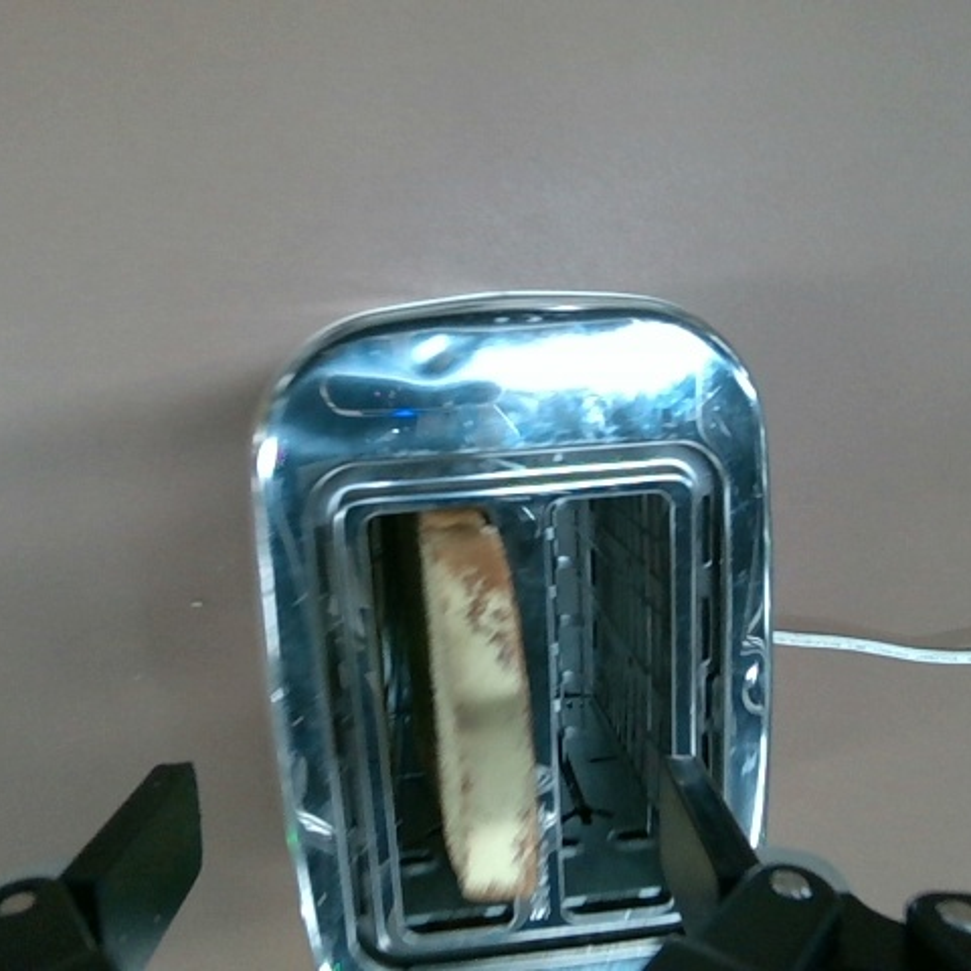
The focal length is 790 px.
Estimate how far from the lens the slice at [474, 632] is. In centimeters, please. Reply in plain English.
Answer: From where the picture was taken, the slice at [474, 632] is about 21.9 centimeters away.
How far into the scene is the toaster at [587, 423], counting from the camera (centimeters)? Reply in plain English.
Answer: The toaster at [587, 423] has a depth from the camera of 22.0 centimeters.
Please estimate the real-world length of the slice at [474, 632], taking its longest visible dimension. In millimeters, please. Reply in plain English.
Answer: The span of the slice at [474, 632] along its longest direction is 121 millimeters.
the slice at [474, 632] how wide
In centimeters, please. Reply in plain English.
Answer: The physical width of the slice at [474, 632] comes out to 2.8 centimeters.
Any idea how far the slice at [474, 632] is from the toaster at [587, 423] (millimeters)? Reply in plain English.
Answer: As the crow flies, the slice at [474, 632] to the toaster at [587, 423] is 66 millimeters.
